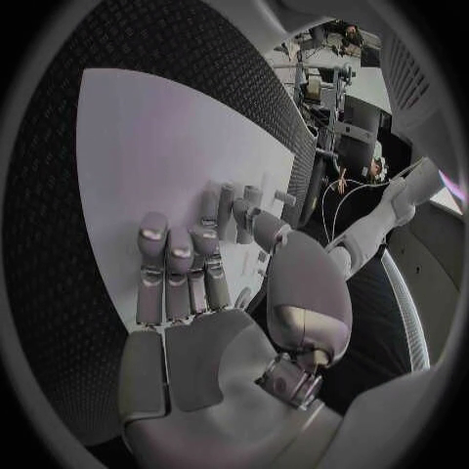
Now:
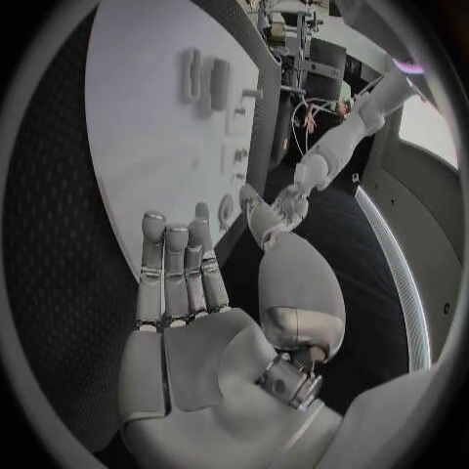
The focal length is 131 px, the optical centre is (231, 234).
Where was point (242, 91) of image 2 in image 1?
[275, 193]
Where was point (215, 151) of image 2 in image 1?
[238, 265]
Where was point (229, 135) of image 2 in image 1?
[254, 243]
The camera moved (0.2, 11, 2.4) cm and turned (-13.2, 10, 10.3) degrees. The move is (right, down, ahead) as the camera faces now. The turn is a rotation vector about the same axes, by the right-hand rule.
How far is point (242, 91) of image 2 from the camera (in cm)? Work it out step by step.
In image 1: (275, 193)
Lens distortion: too large to triangulate
Estimated depth ≈ 21.6 cm
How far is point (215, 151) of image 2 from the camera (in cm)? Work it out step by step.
In image 1: (238, 265)
Lens distortion: too large to triangulate
Estimated depth ≈ 21.8 cm
